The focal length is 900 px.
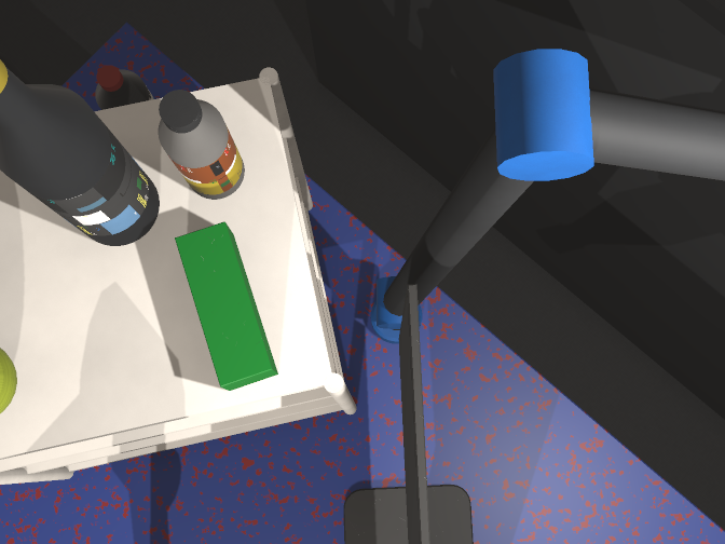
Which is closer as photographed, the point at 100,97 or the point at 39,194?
the point at 39,194

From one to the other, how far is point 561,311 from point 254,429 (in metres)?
1.096

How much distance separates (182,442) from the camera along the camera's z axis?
1209 millimetres

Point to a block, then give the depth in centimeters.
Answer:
(226, 307), 75.8 centimeters

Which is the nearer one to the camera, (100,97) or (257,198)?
(257,198)

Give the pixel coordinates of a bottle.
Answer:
(57, 149)

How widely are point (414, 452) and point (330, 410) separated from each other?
47.8cm

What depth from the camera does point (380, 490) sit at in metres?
1.198

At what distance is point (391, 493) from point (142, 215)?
58.1 cm

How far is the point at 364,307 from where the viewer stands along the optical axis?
1.258 metres

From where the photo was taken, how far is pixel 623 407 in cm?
206.3

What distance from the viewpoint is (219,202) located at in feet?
2.713

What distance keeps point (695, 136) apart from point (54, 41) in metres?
2.060

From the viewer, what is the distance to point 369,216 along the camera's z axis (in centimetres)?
216.5

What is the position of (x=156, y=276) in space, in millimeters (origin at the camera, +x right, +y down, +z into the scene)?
(-184, 4, 814)

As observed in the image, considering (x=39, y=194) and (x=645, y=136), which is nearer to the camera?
(x=645, y=136)

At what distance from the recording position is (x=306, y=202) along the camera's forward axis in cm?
124.6

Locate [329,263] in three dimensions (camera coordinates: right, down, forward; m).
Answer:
(-0.046, -0.011, 1.271)

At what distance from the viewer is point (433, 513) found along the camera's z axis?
3.908 ft
